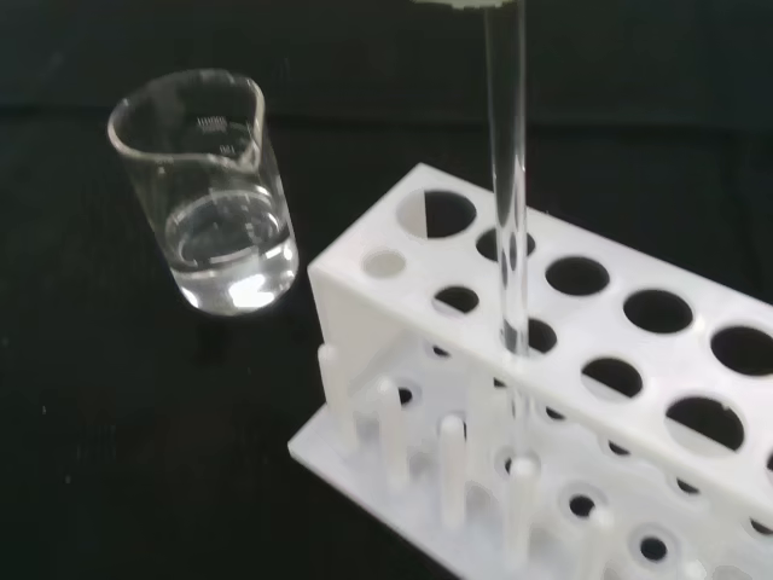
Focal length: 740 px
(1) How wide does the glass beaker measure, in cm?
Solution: 6.3 centimeters
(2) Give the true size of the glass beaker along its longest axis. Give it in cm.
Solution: 11.7 centimeters
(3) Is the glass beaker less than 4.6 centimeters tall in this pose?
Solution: no
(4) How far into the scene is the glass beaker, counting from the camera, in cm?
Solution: 36.5 centimeters
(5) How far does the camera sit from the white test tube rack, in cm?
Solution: 21.0 centimeters
